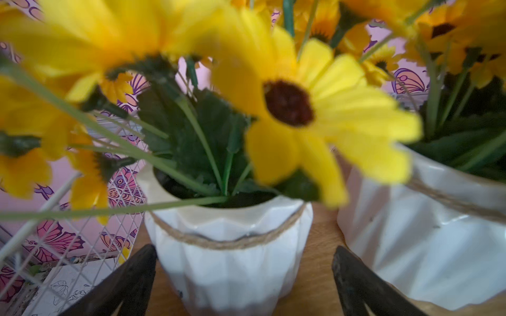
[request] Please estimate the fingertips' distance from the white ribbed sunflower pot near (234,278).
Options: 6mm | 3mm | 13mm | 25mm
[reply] 25mm
